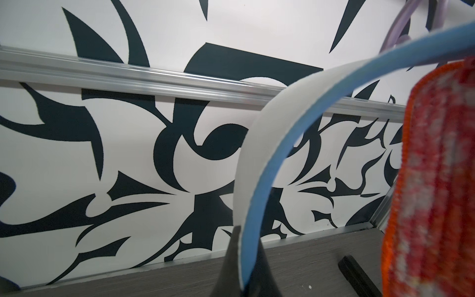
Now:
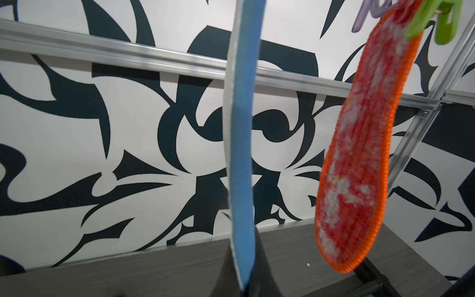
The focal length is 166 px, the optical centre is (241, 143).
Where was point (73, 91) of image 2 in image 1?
[63, 114]
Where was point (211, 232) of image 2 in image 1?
[210, 248]
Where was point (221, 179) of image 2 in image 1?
[221, 196]
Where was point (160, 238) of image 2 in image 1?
[157, 255]
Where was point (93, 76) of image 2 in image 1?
[83, 98]
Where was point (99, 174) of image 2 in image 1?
[93, 195]
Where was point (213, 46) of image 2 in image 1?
[212, 64]
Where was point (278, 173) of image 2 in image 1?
[281, 189]
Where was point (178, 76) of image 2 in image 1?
[174, 98]
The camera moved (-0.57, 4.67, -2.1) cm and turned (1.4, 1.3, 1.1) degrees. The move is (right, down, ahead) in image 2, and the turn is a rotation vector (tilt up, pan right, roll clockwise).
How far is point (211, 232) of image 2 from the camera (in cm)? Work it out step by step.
Same point in image 1: (210, 248)
Lens distortion: small, but non-square pixels can throw off triangulation
Depth ≈ 46.4 cm
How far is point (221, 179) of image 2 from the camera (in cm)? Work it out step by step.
Same point in image 1: (221, 196)
Lens distortion: small
With the camera's turn undone = (221, 196) rotated by (-1.4, -1.3, -1.1) degrees = (218, 201)
Disparity in y = 201 - 179 = 22 px
Pixels from centre = 201 - 143 = 58 px
Depth = (focal length · move down - pixels from centre · move ahead) / disparity = (166 · 4.67 - 58 · (-2.1)) / 22 = (775.22 - (-121.8)) / 22 = 897.02 / 22 = 40.8 cm
